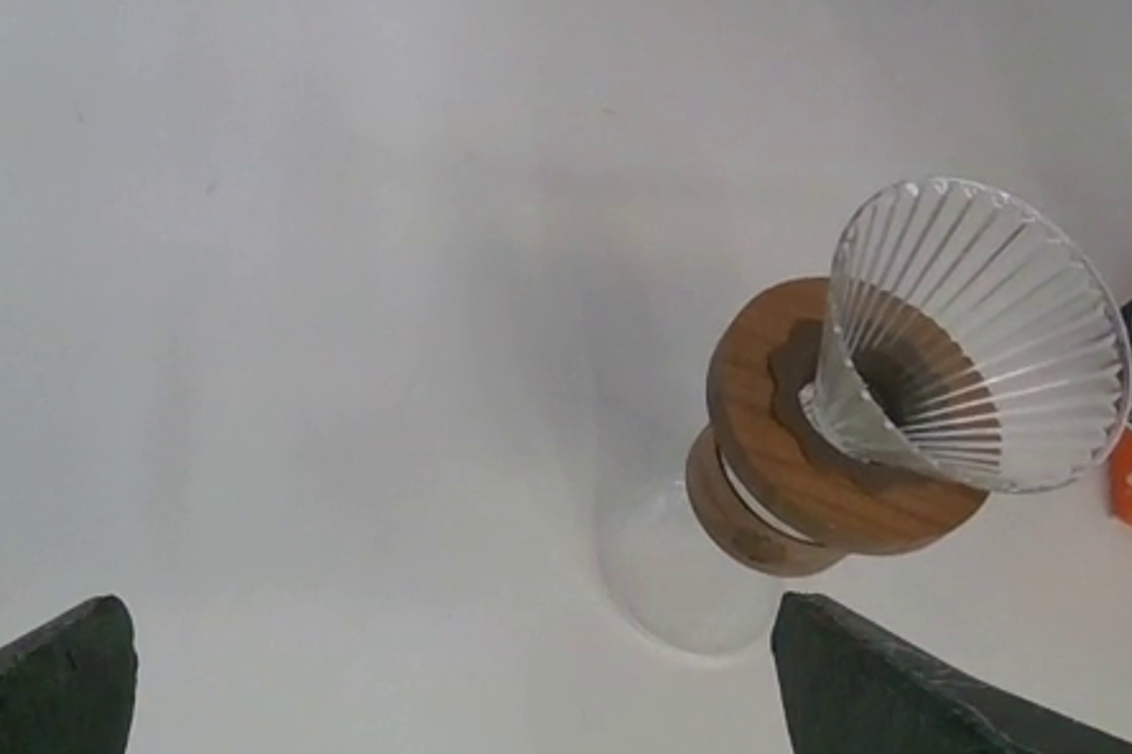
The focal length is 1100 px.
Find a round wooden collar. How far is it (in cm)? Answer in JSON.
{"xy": [863, 508], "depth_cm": 33.8}
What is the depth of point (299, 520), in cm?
45.4
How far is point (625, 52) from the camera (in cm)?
61.9
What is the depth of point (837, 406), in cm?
32.1
